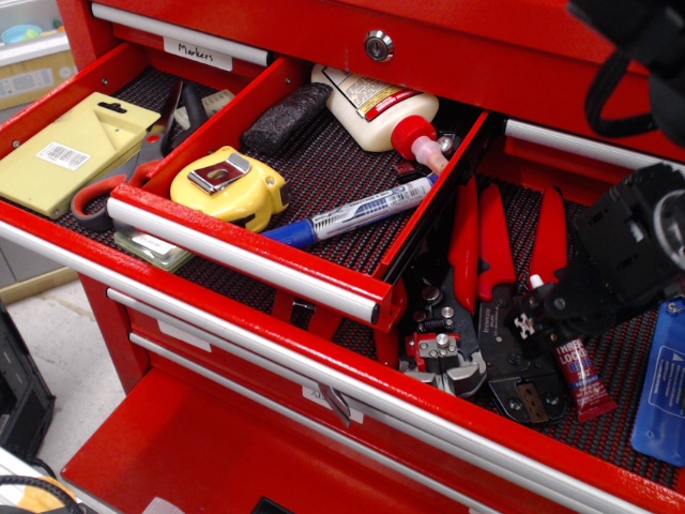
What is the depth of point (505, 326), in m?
0.348
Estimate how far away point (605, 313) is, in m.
0.364
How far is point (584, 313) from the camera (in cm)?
29.2
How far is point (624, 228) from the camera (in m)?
0.285
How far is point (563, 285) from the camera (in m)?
0.296
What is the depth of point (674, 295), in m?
0.331
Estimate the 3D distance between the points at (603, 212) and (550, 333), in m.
0.061
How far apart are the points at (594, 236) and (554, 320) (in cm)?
4.3
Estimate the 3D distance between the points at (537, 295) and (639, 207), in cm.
6.1
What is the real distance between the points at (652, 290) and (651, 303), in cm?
5.0
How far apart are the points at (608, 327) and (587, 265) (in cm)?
7.8
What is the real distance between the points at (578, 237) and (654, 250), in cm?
4.2
